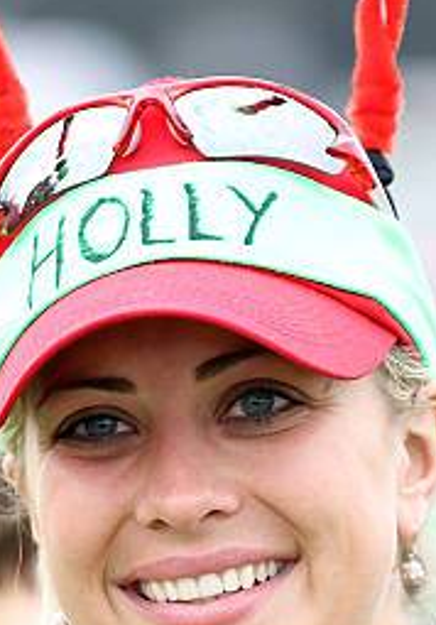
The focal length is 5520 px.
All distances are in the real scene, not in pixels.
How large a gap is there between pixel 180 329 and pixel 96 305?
7 cm

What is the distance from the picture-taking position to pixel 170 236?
3907 millimetres

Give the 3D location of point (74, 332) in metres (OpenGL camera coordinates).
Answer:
(-0.10, -0.01, -3.85)

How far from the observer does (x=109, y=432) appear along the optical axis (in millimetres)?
3961

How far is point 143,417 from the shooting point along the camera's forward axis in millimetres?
3921

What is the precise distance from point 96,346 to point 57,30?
787 inches

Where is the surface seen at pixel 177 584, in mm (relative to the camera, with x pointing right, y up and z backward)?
(-28, -192, -3891)

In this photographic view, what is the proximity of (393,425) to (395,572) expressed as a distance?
12 centimetres

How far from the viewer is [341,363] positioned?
12.5ft

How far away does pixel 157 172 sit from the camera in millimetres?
3977

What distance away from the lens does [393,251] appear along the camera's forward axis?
4044 millimetres

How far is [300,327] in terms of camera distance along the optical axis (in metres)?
3.82

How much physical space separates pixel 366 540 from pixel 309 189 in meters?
0.28

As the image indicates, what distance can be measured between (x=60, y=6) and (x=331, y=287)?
2049 cm

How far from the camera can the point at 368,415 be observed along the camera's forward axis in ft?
12.9

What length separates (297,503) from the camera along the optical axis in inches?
151

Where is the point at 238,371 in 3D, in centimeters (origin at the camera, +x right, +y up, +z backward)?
(1, -4, -387)

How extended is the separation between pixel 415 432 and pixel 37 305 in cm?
31
